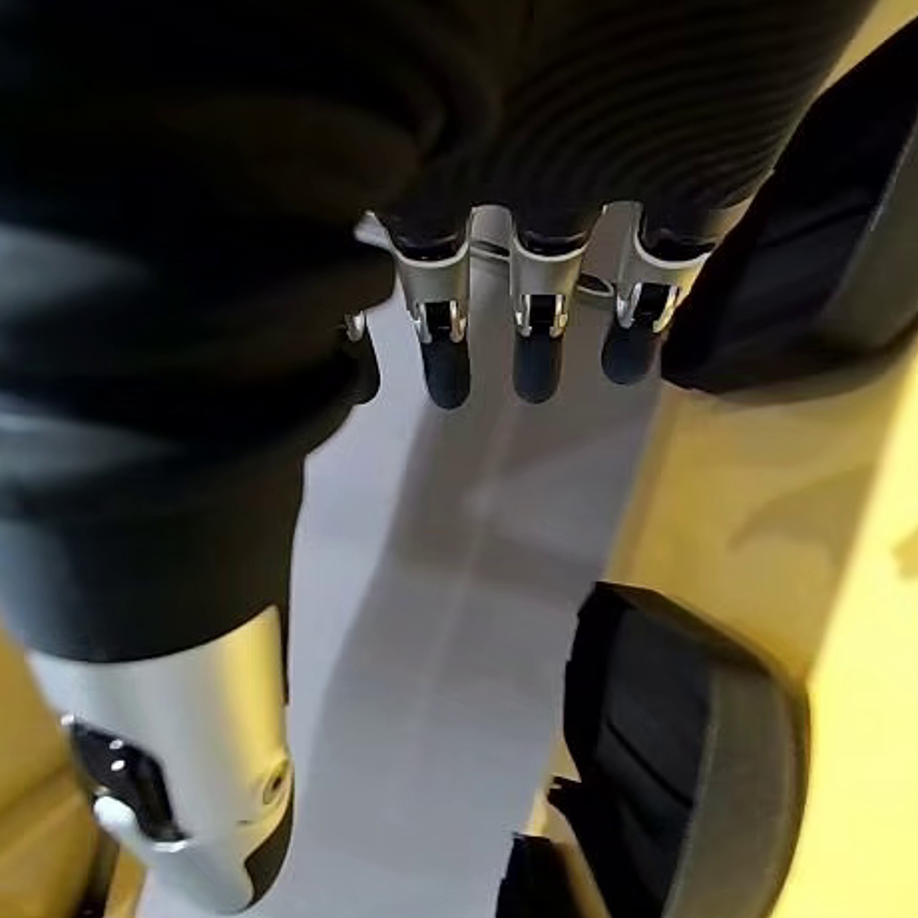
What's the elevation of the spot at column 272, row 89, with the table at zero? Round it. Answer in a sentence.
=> Its height is 8 inches.
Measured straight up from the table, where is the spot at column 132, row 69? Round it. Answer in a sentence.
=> Its height is 8 inches.
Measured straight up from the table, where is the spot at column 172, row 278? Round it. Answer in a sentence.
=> It's 8 inches up.
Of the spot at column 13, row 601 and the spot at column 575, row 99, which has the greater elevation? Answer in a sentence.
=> It's the spot at column 13, row 601.
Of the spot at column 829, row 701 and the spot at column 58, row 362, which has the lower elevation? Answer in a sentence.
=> The spot at column 829, row 701 is lower.
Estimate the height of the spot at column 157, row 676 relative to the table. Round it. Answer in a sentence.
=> Its height is 8 inches.
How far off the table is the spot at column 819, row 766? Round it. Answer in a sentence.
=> Its height is 0 inches.
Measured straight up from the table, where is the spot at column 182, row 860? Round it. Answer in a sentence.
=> Its height is 8 inches.
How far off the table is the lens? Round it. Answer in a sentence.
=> It's 7 inches up.
